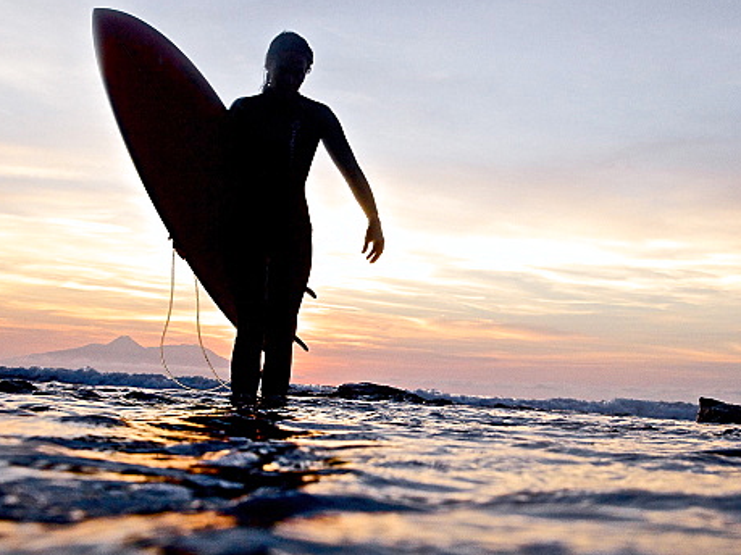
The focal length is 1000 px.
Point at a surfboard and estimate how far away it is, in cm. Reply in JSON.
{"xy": [170, 139], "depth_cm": 444.9}
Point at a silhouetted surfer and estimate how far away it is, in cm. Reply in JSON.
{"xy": [278, 213], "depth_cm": 427.4}
